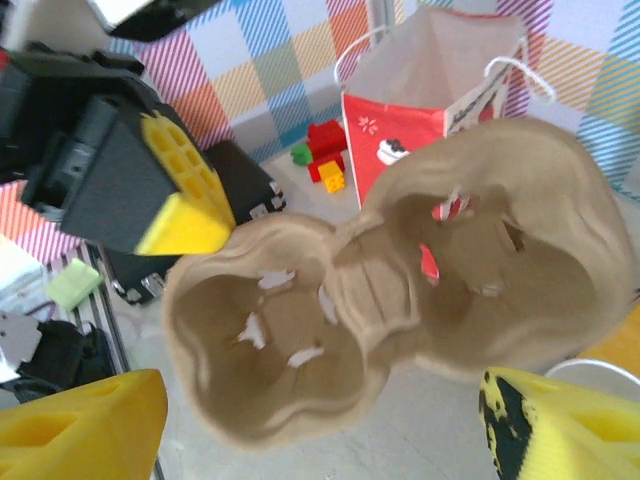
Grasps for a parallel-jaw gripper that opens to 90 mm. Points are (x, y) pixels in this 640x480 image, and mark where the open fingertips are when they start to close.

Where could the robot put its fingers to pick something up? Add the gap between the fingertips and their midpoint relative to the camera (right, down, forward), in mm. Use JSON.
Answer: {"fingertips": [[316, 187], [347, 158]], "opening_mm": 86, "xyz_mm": [30, -124, 705]}

